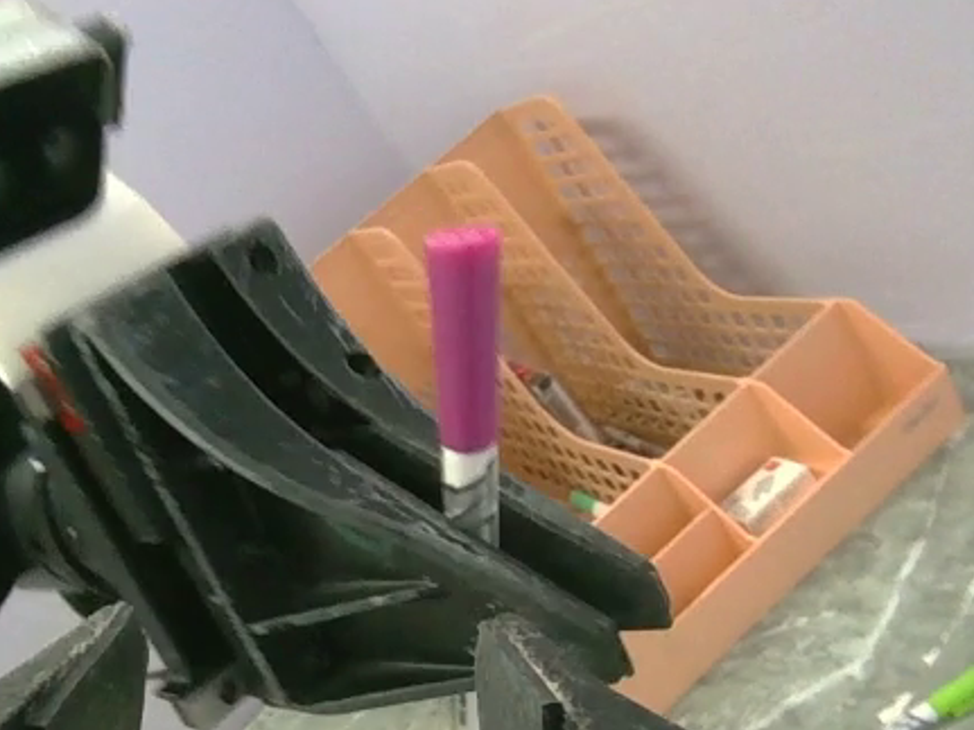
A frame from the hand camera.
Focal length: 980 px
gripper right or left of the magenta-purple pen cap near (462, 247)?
Left
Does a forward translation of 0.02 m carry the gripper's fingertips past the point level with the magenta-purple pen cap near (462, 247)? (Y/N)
N
